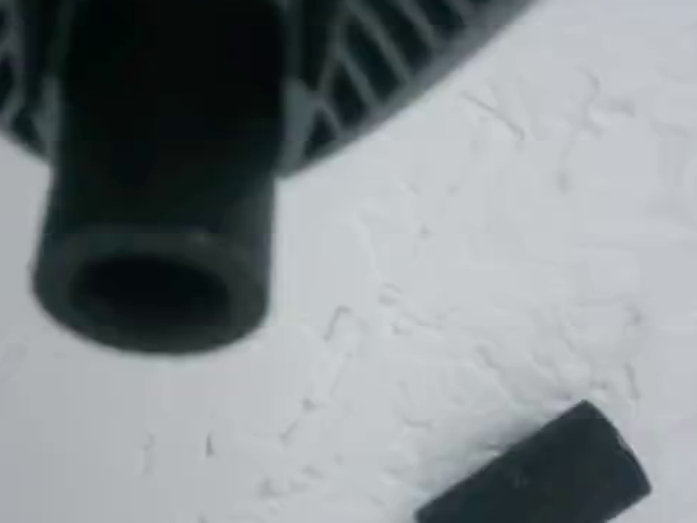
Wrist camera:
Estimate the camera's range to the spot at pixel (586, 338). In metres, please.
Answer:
~0.215 metres.
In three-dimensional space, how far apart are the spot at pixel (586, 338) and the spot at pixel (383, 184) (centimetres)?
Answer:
~8.3 centimetres.
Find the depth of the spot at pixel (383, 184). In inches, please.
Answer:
~9.0 inches.
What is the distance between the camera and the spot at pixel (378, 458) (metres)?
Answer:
~0.215 metres.
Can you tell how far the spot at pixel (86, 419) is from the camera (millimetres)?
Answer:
~225 millimetres.
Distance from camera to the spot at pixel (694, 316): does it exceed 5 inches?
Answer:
Yes.
